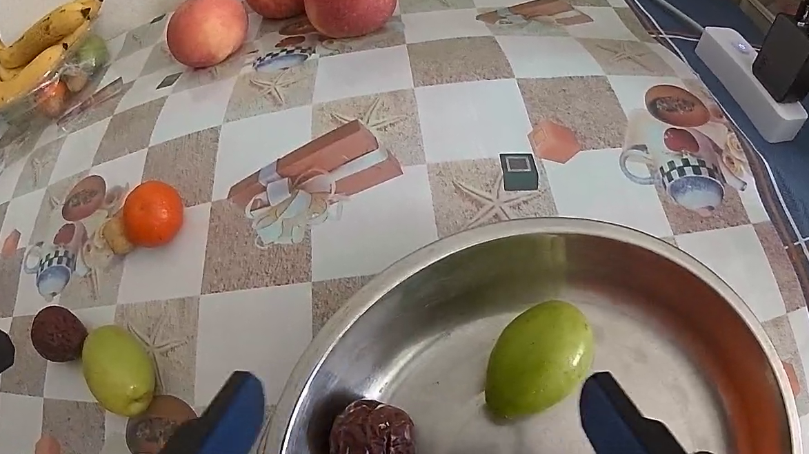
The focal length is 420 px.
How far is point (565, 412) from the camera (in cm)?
17.0
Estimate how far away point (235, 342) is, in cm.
19.4
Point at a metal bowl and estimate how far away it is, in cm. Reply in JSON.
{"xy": [679, 339], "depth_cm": 17.1}
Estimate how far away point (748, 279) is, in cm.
18.7
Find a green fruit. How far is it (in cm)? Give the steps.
Location: (541, 357)
Edge pixels: (485, 392), (590, 326)
Apparent size = √((590 - 485)² + (392 - 326)²) = 124 px
True size ≈ 4.8 cm
Distance from the camera = focal length · true size / apparent size = 420 · 4.8 / 124 = 16.3 cm
